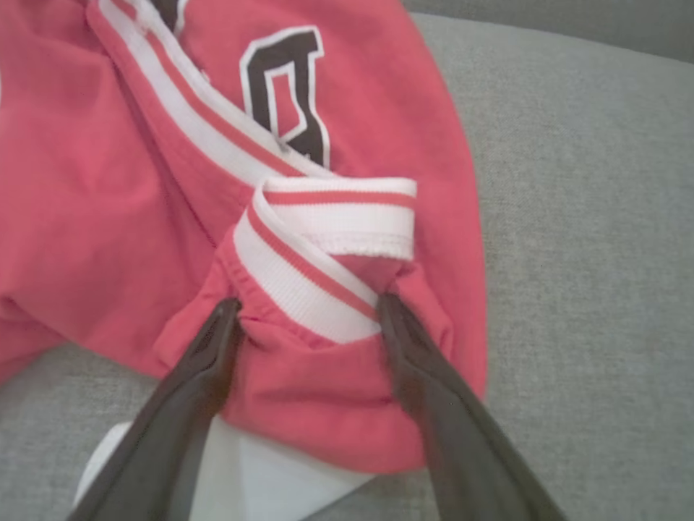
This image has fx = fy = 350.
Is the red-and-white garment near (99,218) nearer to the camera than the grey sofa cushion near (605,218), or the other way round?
The red-and-white garment.
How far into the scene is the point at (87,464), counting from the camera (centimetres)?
Approximately 9 cm.
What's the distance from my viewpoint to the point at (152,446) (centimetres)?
Approximately 6 cm.
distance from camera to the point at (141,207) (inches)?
Approximately 4 in.
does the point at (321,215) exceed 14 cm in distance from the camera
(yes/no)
No.
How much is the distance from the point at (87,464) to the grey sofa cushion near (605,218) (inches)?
Approximately 7 in.
